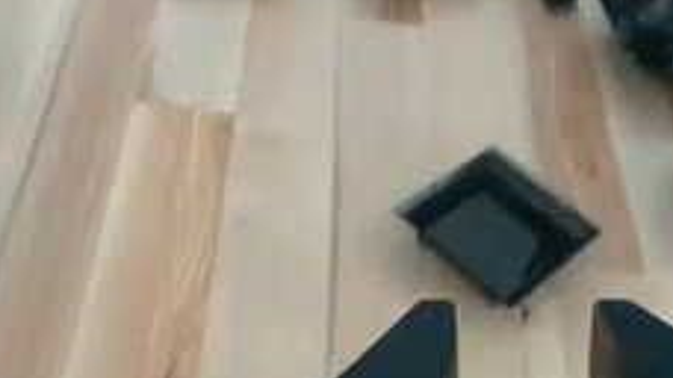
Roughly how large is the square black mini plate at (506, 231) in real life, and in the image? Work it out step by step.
Actual size: about 6.1 cm
Edges: (441, 180), (554, 271)
Size in pixels = sqrt((554 - 441)^2 + (271 - 180)^2) = 145 px
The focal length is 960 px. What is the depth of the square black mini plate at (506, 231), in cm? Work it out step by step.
Depth = focal length * actual size / size in pixels = 960 * 6.1 / 145 = 40.4 cm
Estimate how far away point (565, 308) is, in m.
0.383
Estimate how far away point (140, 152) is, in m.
0.396
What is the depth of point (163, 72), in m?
0.432
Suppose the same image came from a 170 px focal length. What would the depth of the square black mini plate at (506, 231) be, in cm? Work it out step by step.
Depth = focal length * actual size / size in pixels = 170 * 6.1 / 145 = 7.2 cm
